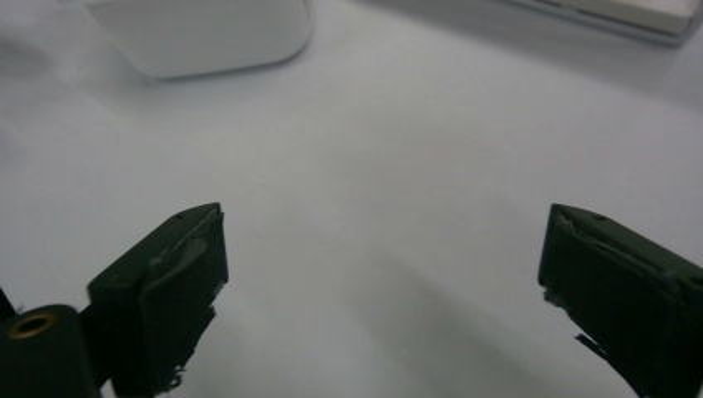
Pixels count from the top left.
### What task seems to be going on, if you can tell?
Unclear; the open gripper holds nothing.

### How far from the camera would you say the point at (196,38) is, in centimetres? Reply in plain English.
Estimated at 19.9 centimeters.

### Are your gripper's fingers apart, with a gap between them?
Yes, they're apart.

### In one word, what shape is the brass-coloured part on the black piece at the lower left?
Round

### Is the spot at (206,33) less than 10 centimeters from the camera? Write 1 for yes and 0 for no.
0

